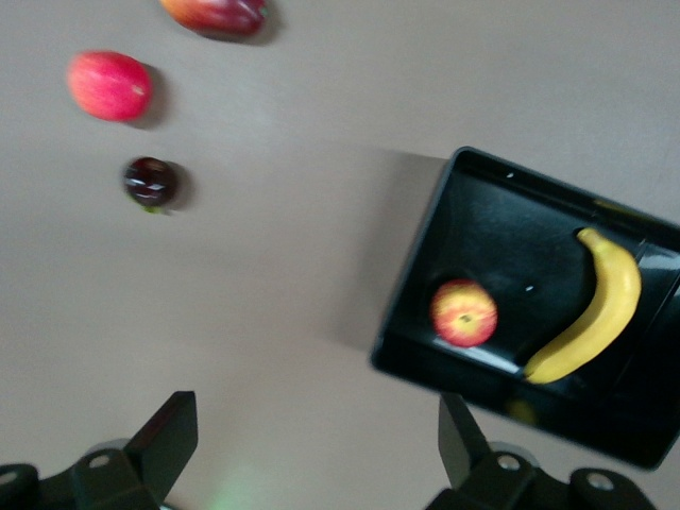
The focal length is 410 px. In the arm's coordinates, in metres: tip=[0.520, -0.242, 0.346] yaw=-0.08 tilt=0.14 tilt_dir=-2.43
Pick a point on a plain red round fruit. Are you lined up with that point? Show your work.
Plain red round fruit: pixel (230, 20)
Where the gripper would land: (363, 256)
Error right in the image ≈ -0.131 m
Error up in the image ≈ 0.256 m
Image right, in the arm's axes = (cos(yaw), sin(yaw)) = (cos(-0.08), sin(-0.08)) = (0.997, -0.080)
Image up, in the arm's axes = (-sin(yaw), cos(yaw)) = (0.080, 0.997)
Move = error right × image right + error up × image up = -0.131 × (0.997, -0.080) + 0.256 × (0.080, 0.997) = (-0.110, 0.266) m
New position = tip + move = (0.520, -0.242) + (-0.110, 0.266) = (0.410, 0.024) m
Length of the move = √((-0.110)² + 0.266²) = 0.288 m
Lined up (within 0.02 m)? 0.288 ≥ 0.02, so no
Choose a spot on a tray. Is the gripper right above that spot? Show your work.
Tray: pixel (502, 222)
Where the gripper would land: (363, 256)
Error right in the image ≈ 0.163 m
Error up in the image ≈ 0.041 m
Image right, in the arm's axes = (cos(yaw), sin(yaw)) = (cos(-0.08), sin(-0.08)) = (0.997, -0.080)
Image up, in the arm's axes = (-sin(yaw), cos(yaw)) = (0.080, 0.997)
Move = error right × image right + error up × image up = 0.163 × (0.997, -0.080) + 0.041 × (0.080, 0.997) = (0.166, 0.028) m
New position = tip + move = (0.520, -0.242) + (0.166, 0.028) = (0.686, -0.214) m
Length of the move = √(0.166² + 0.028²) = 0.168 m
Lined up (within 0.02 m)? 0.168 ≥ 0.02, so no
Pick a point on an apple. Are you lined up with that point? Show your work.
Apple: pixel (463, 312)
Where the gripper would land: (363, 256)
Error right in the image ≈ 0.111 m
Error up in the image ≈ -0.049 m
Image right, in the arm's axes = (cos(yaw), sin(yaw)) = (cos(-0.08), sin(-0.08)) = (0.997, -0.080)
Image up, in the arm's axes = (-sin(yaw), cos(yaw)) = (0.080, 0.997)
Move = error right × image right + error up × image up = 0.111 × (0.997, -0.080) + (-0.049) × (0.080, 0.997) = (0.107, -0.058) m
New position = tip + move = (0.520, -0.242) + (0.107, -0.058) = (0.627, -0.300) m
Length of the move = √(0.107² + (-0.058)²) = 0.122 m
Lined up (within 0.02 m)? 0.122 ≥ 0.02, so no
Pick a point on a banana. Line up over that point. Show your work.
Banana: pixel (610, 310)
Where the gripper would land: (363, 256)
Error right in the image ≈ 0.275 m
Error up in the image ≈ -0.052 m
Image right, in the arm's axes = (cos(yaw), sin(yaw)) = (cos(-0.08), sin(-0.08)) = (0.997, -0.080)
Image up, in the arm's axes = (-sin(yaw), cos(yaw)) = (0.080, 0.997)
Move = error right × image right + error up × image up = 0.275 × (0.997, -0.080) + (-0.052) × (0.080, 0.997) = (0.270, -0.074) m
New position = tip + move = (0.520, -0.242) + (0.270, -0.074) = (0.790, -0.316) m
Length of the move = √(0.270² + (-0.074)²) = 0.280 m
Already lined up (within 0.02 m)? 0.280 ≥ 0.02, so no
